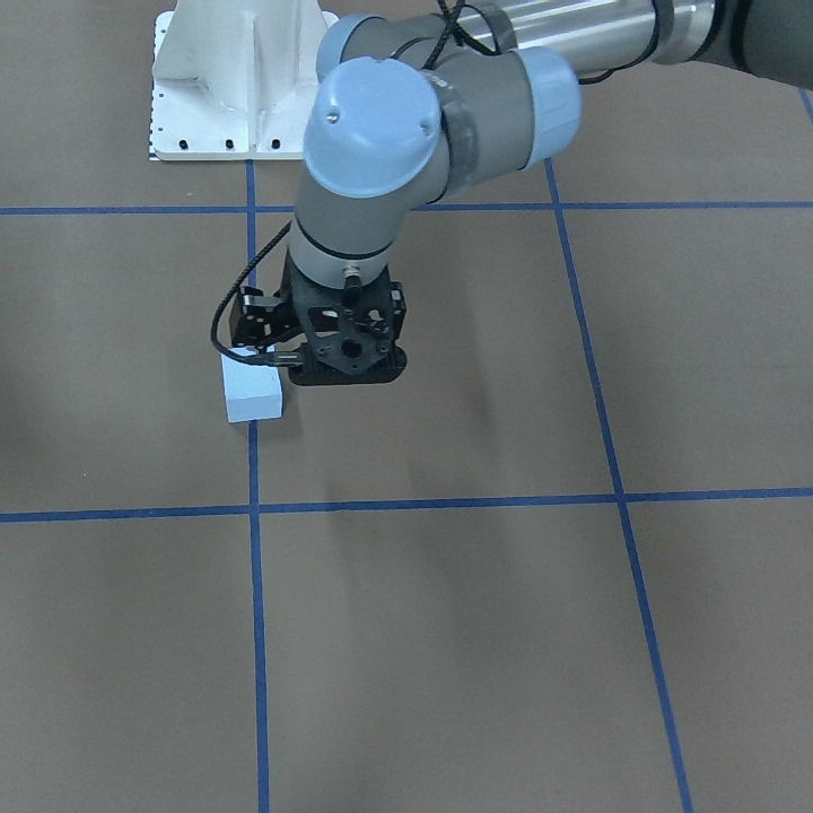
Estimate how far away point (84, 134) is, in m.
1.033
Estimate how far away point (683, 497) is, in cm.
86.4
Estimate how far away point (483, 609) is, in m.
0.805
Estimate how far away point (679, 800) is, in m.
0.732
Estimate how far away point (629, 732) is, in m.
0.753
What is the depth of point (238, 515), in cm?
83.1
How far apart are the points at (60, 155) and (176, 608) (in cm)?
61.1
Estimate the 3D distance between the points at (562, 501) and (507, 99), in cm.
49.1
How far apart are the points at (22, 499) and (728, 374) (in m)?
0.823
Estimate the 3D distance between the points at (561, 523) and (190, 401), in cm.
43.1
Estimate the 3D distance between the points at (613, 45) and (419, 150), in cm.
33.7
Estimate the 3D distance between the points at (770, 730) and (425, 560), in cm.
37.0
